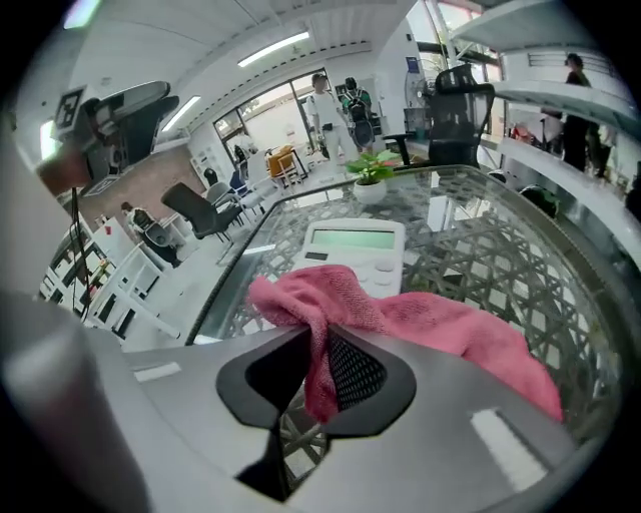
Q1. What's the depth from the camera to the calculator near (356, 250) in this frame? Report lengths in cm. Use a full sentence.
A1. The camera is separated from the calculator near (356, 250) by 16.3 cm.

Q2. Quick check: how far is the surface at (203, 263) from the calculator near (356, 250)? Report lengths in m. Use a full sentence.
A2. The distance from the surface at (203, 263) to the calculator near (356, 250) is 2.471 m.

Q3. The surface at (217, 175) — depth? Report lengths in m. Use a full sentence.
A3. The z-distance from the camera to the surface at (217, 175) is 3.824 m.

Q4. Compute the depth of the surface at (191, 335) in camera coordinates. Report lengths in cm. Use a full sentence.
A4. The distance from the camera to the surface at (191, 335) is 16.5 cm.

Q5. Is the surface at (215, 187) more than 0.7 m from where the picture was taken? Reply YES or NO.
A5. YES

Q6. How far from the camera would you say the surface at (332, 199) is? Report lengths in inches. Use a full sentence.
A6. The surface at (332, 199) sits 14.8 in from the camera.

